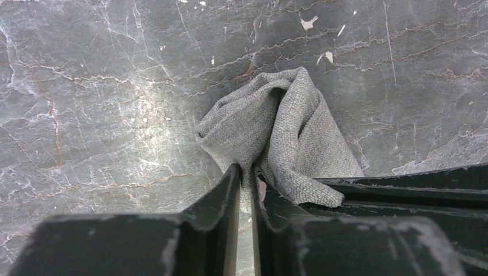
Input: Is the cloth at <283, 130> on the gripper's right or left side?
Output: Right
